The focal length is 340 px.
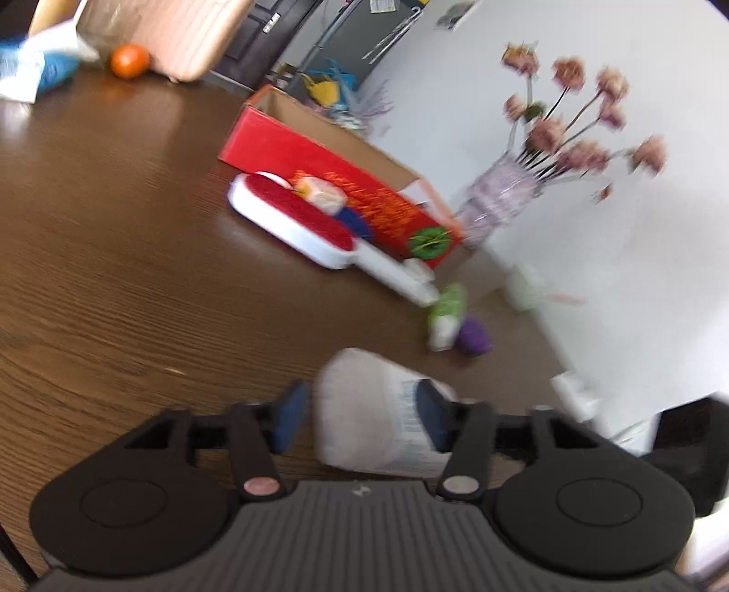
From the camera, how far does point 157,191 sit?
237 millimetres

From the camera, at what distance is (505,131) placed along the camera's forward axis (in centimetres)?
111.5

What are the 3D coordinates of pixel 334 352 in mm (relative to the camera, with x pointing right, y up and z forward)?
(-21, -35, 245)

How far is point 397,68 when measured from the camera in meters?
2.151

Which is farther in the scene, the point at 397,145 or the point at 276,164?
the point at 397,145

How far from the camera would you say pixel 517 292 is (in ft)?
2.286

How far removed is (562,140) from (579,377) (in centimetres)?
51.9

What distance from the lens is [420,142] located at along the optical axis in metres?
1.564

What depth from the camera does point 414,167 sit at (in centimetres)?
153.9

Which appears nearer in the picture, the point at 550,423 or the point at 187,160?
the point at 550,423

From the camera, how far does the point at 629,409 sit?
53.5 cm

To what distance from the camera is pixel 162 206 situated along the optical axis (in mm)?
230

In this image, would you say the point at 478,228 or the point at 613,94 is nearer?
the point at 613,94

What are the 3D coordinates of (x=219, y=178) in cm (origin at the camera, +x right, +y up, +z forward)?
(-14.7, 12.9, 31.2)

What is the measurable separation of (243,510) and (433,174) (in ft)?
4.969

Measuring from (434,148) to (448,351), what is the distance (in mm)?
1367

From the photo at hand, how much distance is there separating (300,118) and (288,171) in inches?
8.90
